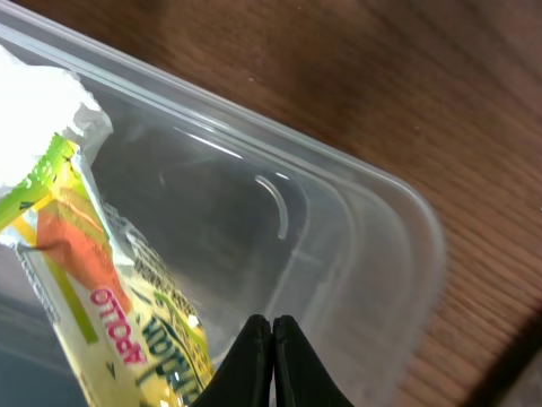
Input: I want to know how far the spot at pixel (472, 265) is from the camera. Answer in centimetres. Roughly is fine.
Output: The spot at pixel (472, 265) sits 19 centimetres from the camera.
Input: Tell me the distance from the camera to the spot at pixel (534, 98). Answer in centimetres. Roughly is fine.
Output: The z-distance from the camera to the spot at pixel (534, 98) is 18 centimetres.
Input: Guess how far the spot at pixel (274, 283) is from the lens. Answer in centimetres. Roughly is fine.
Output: The spot at pixel (274, 283) appears at a camera distance of 18 centimetres.
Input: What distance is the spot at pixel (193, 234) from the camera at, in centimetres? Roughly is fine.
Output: The image puts the spot at pixel (193, 234) at a depth of 18 centimetres.
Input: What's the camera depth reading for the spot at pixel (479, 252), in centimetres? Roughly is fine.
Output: Looking through the camera, the spot at pixel (479, 252) is about 19 centimetres away.
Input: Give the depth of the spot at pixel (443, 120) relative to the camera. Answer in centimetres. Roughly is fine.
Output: Seen from the camera, the spot at pixel (443, 120) lies at a depth of 18 centimetres.
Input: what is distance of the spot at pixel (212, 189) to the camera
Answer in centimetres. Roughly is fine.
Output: The depth of the spot at pixel (212, 189) is 17 centimetres.
